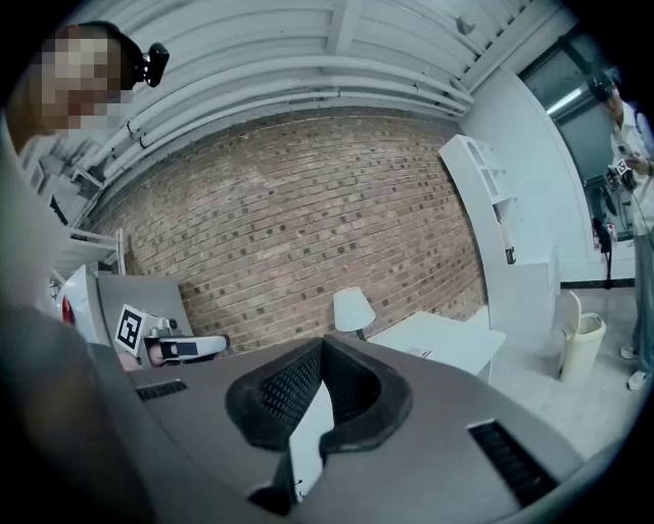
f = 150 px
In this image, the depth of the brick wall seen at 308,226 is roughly 90.5 cm.
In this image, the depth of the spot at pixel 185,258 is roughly 77.5 cm.
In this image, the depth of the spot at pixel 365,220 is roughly 96.2 cm.
